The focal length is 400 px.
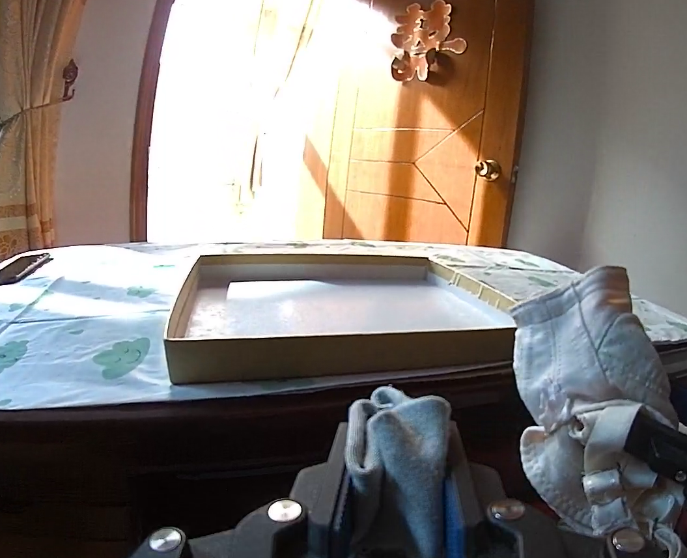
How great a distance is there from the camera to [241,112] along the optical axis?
2.546 m

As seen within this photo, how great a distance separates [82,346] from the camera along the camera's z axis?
246 millimetres

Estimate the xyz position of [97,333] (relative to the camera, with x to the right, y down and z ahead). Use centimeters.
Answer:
(-19.6, 3.5, 27.0)

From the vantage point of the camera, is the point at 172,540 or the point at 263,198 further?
the point at 263,198

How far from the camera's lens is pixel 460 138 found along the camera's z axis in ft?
3.456

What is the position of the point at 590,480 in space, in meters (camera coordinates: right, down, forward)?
(0.089, 0.071, 0.111)

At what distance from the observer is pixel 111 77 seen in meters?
0.879

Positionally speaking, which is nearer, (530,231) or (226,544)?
(226,544)

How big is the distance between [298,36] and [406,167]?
6.835 feet

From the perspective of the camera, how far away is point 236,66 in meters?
2.398

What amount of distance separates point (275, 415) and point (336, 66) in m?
1.494

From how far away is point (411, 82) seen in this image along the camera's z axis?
1137 millimetres

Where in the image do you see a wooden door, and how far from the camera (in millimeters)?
(435, 105), 1094 millimeters

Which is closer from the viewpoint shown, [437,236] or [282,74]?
[437,236]

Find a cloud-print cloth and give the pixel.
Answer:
(51, 346)

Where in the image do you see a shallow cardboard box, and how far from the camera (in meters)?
[337, 355], 0.233 meters

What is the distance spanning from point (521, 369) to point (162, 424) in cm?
17.8

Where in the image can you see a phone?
(18, 269)

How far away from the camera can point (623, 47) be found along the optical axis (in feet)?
2.420

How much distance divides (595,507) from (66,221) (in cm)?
120.5

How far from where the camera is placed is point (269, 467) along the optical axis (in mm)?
212
